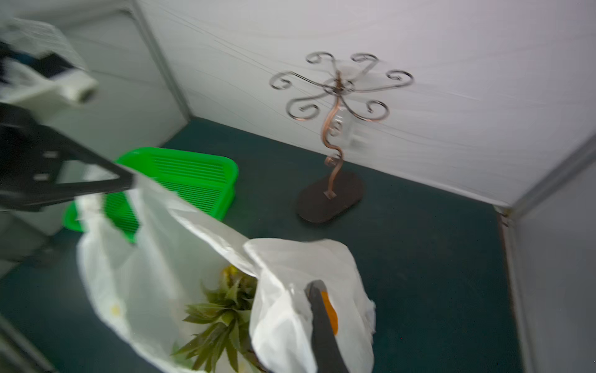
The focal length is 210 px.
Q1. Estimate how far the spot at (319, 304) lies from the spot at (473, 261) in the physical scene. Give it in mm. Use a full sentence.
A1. The segment joining the spot at (473, 261) and the spot at (319, 304) has a length of 602 millimetres.

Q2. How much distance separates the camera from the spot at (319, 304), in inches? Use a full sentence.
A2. The spot at (319, 304) has a depth from the camera of 3.3 inches.

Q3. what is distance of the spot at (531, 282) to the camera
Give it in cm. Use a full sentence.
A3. In camera coordinates, the spot at (531, 282) has a depth of 47.2 centimetres.

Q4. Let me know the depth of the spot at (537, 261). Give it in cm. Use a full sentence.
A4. From the viewpoint of this photo, the spot at (537, 261) is 48.1 centimetres away.

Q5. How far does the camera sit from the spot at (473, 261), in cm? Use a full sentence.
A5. The spot at (473, 261) is at a depth of 50.9 centimetres.

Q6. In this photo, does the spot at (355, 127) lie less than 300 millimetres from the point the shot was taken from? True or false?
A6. false

